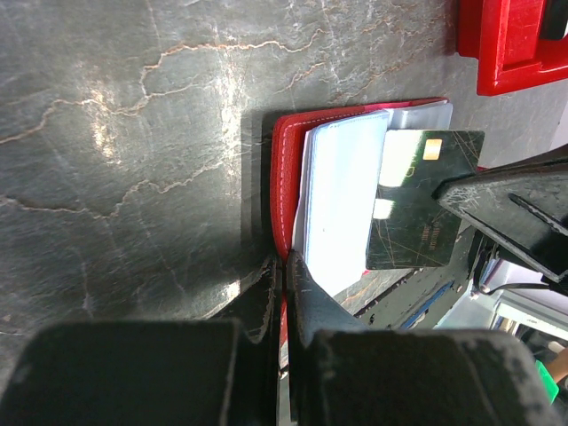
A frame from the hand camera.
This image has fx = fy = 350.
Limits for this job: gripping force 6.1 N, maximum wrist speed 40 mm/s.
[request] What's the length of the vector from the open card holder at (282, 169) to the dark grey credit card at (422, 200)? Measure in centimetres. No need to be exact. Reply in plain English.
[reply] Just about 10 cm.
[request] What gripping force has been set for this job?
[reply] The gripping force is set to 6.1 N.
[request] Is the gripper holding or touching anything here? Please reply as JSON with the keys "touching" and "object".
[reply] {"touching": true, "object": "red-edged holder with white or clear sleeves"}
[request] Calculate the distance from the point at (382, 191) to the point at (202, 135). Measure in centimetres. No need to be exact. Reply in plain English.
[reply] It's about 11 cm.
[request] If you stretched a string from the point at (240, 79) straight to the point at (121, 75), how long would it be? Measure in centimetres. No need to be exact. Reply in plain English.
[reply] That's roughly 4 cm.
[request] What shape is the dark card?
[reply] The dark card is rectangular.
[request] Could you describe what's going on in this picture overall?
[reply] A dark gripper is working over a grey surface with pale, crack-like veins running across it. Near the middle is a red-edged holder with white or clear inner sleeves and a dark card by it. Another red object sits in the upper right corner, and some clutter is visible beyond the surface in the lower right.
